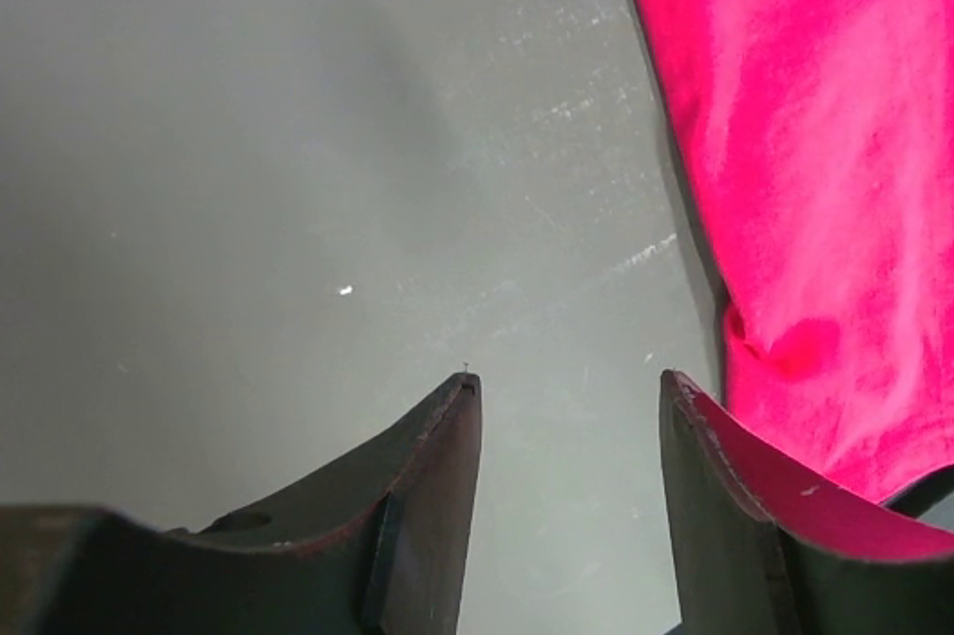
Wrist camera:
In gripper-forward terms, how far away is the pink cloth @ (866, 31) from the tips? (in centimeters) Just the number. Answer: 15.8
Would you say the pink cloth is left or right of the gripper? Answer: right
